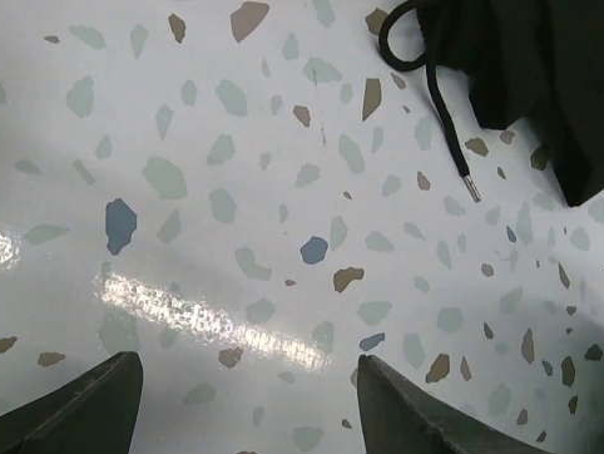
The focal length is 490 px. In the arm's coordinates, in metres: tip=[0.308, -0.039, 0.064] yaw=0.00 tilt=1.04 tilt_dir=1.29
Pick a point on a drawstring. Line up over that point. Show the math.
Drawstring: at (430, 55)
Where the gripper would land: (192, 361)
Error right in the picture: about 0.122 m
Error up in the picture: about 0.161 m
Picture right, in the arm's axes = (cos(yaw), sin(yaw)) = (cos(0.00), sin(0.00)) = (1.000, 0.000)
Picture up, in the arm's axes = (-sin(yaw), cos(yaw)) = (0.000, 1.000)
Move = error right * picture right + error up * picture up = 0.122 * (1.000, 0.000) + 0.161 * (0.000, 1.000) = (0.122, 0.161) m
Goal = tip + move = (0.308, -0.039) + (0.122, 0.161) = (0.430, 0.122) m
Length of the move = sqrt(0.122^2 + 0.161^2) = 0.202 m
Already lined up (within 0.02 m)? 0.202 >= 0.02, so no
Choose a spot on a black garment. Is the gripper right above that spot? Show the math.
Black garment: at (563, 54)
Where the gripper would land: (192, 361)
Error right in the picture: about 0.188 m
Error up in the picture: about 0.164 m
Picture right, in the arm's axes = (cos(yaw), sin(yaw)) = (cos(0.00), sin(0.00)) = (1.000, 0.000)
Picture up, in the arm's axes = (-sin(yaw), cos(yaw)) = (0.000, 1.000)
Move = error right * picture right + error up * picture up = 0.188 * (1.000, 0.000) + 0.164 * (0.000, 1.000) = (0.188, 0.164) m
Goal = tip + move = (0.308, -0.039) + (0.188, 0.164) = (0.496, 0.125) m
Length of the move = sqrt(0.188^2 + 0.164^2) = 0.249 m
Lined up (within 0.02 m)? 0.249 >= 0.02, so no
